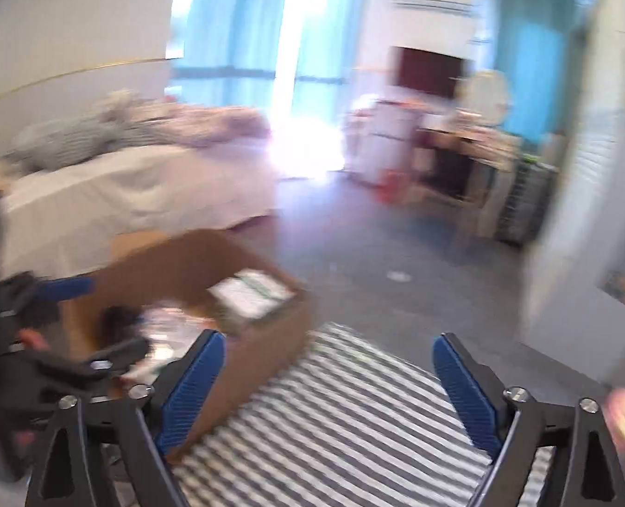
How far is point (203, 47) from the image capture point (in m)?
2.251

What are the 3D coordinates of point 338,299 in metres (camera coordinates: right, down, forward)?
(0.119, 0.209, 1.286)

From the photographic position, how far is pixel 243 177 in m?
1.519

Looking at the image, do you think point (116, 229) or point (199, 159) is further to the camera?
point (199, 159)

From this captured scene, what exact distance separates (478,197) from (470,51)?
1.606m

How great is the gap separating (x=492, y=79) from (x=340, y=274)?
214.2 cm

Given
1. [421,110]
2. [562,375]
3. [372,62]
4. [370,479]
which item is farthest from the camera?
[372,62]

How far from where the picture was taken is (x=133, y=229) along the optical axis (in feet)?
3.573

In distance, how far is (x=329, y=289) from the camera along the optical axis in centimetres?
134.5

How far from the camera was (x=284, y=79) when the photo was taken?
3.259m

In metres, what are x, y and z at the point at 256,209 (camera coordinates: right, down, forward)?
(-0.342, -0.266, 1.708)

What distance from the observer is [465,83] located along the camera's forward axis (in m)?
1.940

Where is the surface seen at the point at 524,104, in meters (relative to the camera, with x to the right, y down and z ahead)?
(1.790, -1.297, 1.699)

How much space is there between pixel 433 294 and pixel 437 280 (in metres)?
0.137

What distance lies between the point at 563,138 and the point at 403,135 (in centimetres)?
146.0

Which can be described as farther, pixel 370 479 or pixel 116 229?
pixel 116 229

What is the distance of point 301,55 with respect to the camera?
3043 millimetres

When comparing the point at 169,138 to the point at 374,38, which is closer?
the point at 169,138

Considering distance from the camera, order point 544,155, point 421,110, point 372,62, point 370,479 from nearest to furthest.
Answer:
point 370,479 < point 544,155 < point 421,110 < point 372,62

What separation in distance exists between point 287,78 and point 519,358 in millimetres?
3832

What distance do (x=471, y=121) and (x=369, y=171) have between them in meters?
1.089

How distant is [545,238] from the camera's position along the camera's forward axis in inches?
54.93

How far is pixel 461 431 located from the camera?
278mm
